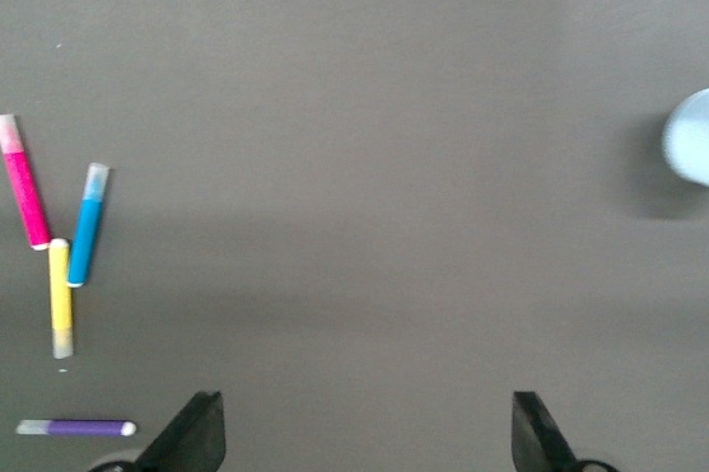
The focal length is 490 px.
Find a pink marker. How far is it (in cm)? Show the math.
Position in the image: (14, 157)
Opposite edges: (2, 115), (43, 249)
Apparent span = sqrt((43 - 2)**2 + (249 - 115)**2) = 140 px
Real span ~ 13.1 cm
Depth = focal length * real span / apparent span = 490 * 13.1 / 140 = 45.9 cm
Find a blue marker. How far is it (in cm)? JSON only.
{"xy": [97, 173], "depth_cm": 46.3}
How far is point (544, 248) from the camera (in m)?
0.454
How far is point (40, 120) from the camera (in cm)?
45.8
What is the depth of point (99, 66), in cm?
43.9
